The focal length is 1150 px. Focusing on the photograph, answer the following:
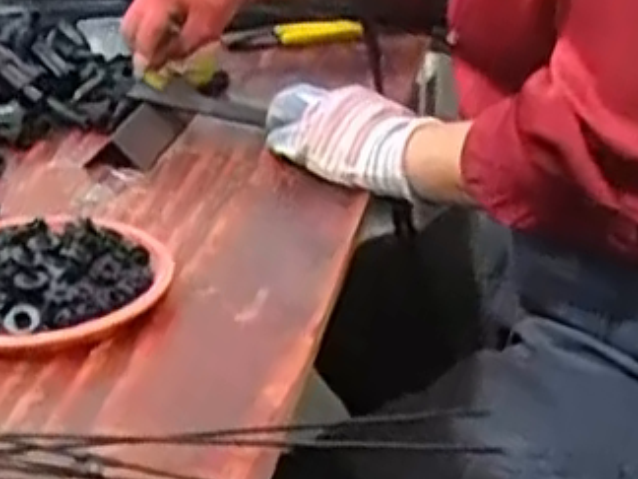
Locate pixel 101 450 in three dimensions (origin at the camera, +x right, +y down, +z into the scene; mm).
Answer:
(-99, 96, 524)

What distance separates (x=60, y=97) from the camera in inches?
38.27

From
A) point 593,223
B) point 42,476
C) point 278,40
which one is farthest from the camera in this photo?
point 278,40

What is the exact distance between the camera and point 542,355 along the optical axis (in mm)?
890

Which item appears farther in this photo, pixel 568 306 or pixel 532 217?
pixel 568 306

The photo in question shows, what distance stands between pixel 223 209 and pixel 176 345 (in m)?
0.170

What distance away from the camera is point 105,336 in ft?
2.101

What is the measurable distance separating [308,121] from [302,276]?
18.8 cm

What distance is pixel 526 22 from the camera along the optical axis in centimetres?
74.9

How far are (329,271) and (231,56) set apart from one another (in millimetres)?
498

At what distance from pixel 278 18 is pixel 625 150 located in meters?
0.581

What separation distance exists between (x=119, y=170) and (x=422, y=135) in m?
0.235

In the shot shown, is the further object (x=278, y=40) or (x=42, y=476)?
(x=278, y=40)

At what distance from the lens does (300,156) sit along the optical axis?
0.864 meters

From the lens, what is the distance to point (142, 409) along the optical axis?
598 millimetres

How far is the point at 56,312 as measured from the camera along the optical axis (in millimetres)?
634

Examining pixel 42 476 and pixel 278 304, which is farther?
pixel 278 304

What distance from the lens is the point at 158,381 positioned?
619 mm

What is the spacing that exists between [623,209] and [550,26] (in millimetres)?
130

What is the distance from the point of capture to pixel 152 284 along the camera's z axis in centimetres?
68.8

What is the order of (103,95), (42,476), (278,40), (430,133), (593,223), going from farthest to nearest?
(278,40) > (103,95) > (430,133) > (593,223) > (42,476)

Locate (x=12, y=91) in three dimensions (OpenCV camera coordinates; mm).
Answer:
(-259, -125, 962)

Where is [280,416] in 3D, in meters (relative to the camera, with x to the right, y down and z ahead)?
(-0.019, 0.089, 0.579)
